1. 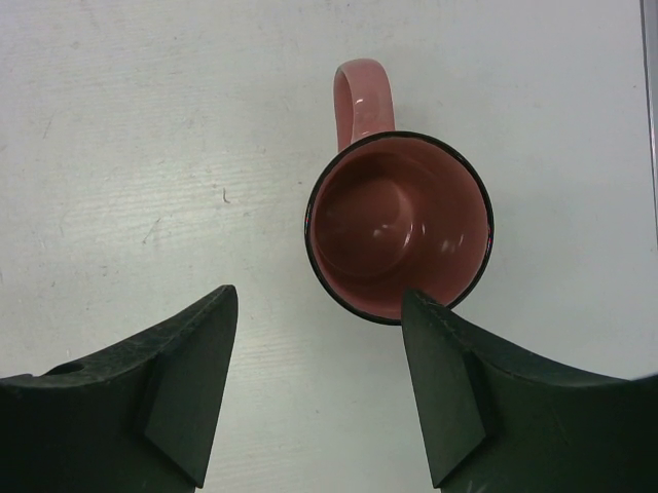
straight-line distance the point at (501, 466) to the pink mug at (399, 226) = 8.9 inches
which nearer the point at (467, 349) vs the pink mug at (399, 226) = The point at (467, 349)
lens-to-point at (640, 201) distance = 12.2 inches
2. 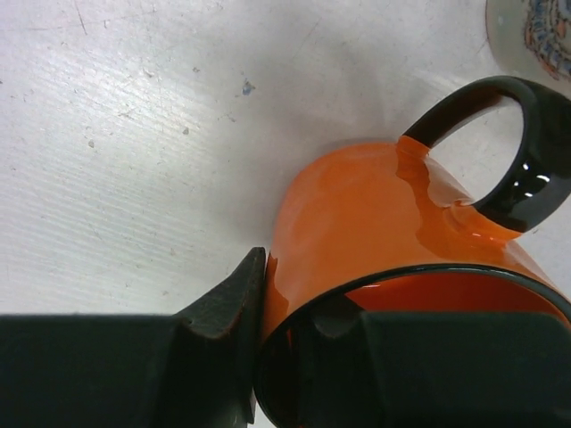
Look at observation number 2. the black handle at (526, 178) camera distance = 2.9 inches
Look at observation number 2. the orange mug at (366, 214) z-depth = 3.7 inches
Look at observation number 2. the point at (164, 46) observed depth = 5.1 inches
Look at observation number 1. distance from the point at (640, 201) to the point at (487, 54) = 6.5 inches
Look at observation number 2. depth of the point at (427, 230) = 3.2 inches
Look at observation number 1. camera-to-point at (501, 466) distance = 2.8 inches
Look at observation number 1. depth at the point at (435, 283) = 8.1 inches
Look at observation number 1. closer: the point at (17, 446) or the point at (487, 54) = The point at (17, 446)
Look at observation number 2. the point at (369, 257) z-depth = 3.1 inches
